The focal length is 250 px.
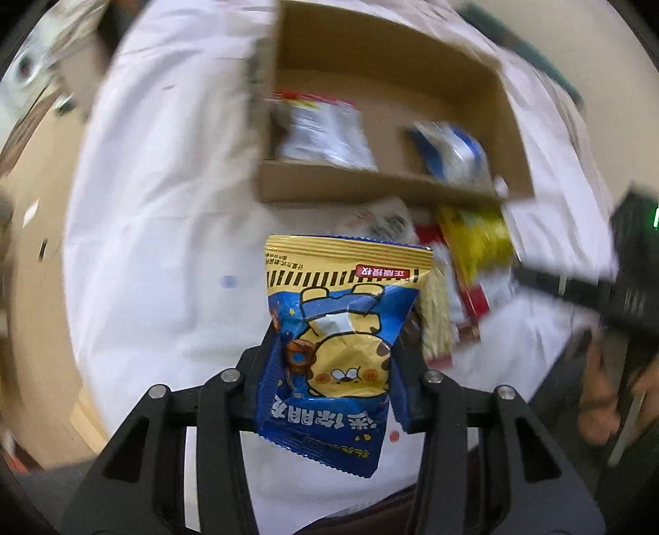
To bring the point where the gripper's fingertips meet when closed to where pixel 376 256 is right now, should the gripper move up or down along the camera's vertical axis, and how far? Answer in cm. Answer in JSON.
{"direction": "up", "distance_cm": 3.8}

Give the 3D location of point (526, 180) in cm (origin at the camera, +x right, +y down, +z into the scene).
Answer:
(22.3, -9.5, 21.5)

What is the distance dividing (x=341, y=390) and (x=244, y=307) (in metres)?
0.123

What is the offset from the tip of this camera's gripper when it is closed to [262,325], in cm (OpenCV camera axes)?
(-5.3, 1.4, 6.0)

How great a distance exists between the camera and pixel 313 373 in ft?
0.307

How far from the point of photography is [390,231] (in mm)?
224

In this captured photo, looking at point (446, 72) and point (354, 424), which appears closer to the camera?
point (354, 424)

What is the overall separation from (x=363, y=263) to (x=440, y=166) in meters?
0.213

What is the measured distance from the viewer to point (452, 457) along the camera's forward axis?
0.043m

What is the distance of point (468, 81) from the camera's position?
23.6 cm

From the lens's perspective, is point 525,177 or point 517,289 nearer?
point 525,177

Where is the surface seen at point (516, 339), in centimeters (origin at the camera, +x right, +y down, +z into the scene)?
(23.0, 9.4, 24.3)

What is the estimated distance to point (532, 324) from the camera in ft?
0.840

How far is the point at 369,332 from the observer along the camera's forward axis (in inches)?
3.63

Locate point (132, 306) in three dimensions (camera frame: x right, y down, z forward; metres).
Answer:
(-0.168, 0.036, 0.163)

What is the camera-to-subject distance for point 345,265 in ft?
0.326

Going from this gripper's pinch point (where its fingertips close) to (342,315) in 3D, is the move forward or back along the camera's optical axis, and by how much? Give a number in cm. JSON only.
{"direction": "back", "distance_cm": 3.7}

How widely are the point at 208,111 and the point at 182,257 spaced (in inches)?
7.16

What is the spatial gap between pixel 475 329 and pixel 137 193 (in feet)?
1.217

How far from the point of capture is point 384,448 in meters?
0.173

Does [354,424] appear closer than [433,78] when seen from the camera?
Yes

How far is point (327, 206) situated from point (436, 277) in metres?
0.118

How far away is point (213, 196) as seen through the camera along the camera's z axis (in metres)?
0.210

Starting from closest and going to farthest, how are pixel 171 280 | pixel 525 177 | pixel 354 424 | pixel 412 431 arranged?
1. pixel 412 431
2. pixel 354 424
3. pixel 171 280
4. pixel 525 177

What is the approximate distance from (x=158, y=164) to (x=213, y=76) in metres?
0.164

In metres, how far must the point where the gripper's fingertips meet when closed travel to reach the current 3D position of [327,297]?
0.041

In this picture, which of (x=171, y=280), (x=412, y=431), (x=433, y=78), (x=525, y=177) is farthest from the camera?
(x=433, y=78)
